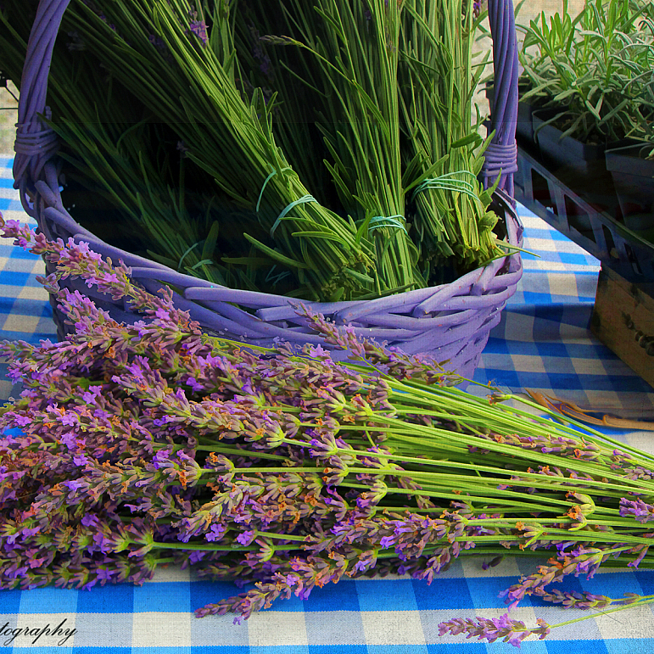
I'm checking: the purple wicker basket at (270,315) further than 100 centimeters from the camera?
nope

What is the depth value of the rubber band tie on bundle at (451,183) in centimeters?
The camera depth at the rubber band tie on bundle at (451,183) is 83.1 centimeters.

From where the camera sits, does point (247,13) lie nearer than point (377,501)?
nope

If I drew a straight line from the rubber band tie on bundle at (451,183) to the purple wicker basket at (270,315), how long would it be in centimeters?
The straight-line distance between the rubber band tie on bundle at (451,183) and the purple wicker basket at (270,315) is 18.4 centimeters.

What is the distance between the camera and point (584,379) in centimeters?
In this image, the depth of point (584,379) is roughly 99.5 centimeters.

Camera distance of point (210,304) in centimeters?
From the lens, point (210,304) is about 76.3 centimeters away.

